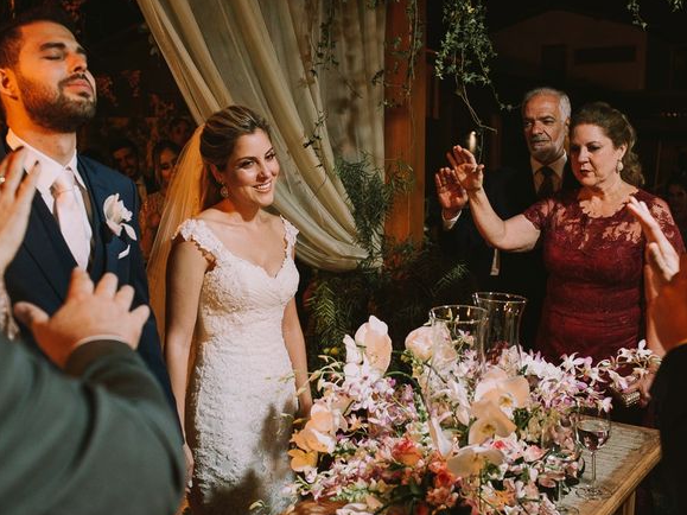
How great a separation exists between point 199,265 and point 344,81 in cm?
129

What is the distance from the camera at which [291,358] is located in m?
2.58

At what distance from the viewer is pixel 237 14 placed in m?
2.70

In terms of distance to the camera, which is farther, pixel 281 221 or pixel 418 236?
pixel 418 236

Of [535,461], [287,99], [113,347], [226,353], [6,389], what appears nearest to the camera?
[6,389]

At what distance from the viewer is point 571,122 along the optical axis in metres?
2.86

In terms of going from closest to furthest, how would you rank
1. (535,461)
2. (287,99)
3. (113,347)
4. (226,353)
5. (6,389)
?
(6,389)
(113,347)
(535,461)
(226,353)
(287,99)

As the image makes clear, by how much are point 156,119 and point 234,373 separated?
2.97 m

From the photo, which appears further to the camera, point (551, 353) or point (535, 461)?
point (551, 353)

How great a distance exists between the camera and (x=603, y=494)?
5.80 ft

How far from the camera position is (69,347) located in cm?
90

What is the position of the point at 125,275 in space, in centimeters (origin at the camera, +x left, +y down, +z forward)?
(62, 5, 205)

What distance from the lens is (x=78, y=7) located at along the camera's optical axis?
4303 millimetres

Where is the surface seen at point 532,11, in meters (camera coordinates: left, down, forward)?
(-1.12, -1.46, 4.25)

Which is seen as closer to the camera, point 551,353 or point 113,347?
point 113,347

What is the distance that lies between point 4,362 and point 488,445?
0.91 metres

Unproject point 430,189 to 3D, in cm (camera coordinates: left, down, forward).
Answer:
(-66, -52, 544)

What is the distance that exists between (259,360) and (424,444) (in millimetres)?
1074

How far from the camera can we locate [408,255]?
10.5 feet

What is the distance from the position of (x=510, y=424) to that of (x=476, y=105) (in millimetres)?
5818

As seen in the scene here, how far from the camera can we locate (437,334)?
5.04 ft

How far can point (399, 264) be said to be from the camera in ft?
10.5

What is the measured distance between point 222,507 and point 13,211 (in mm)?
1522
